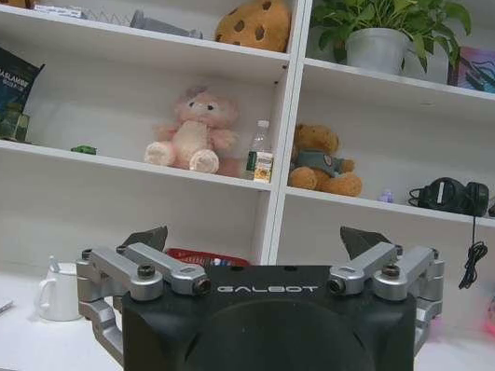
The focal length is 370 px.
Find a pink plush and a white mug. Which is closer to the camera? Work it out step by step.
Pink plush: at (193, 136), depth: about 103.4 cm
White mug: at (59, 294), depth: about 73.0 cm
Depths: 73.0 < 103.4
Closer to the camera: white mug
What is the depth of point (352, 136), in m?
1.211
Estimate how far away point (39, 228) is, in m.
1.104
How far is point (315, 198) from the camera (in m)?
0.929
